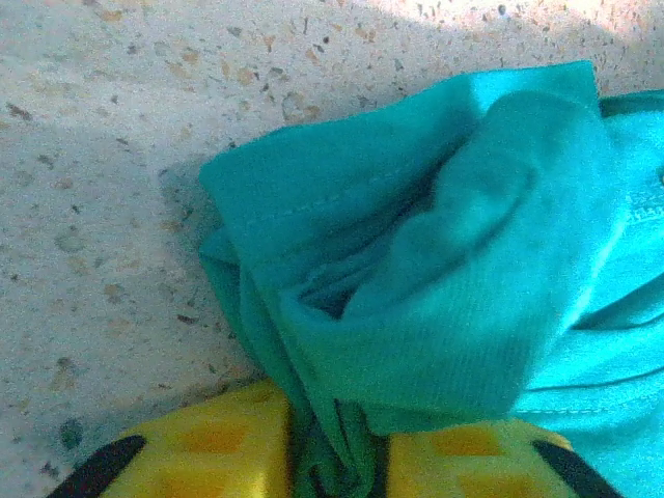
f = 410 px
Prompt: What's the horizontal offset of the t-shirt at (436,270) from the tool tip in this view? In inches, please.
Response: 0.6 right

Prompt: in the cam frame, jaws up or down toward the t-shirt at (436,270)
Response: up

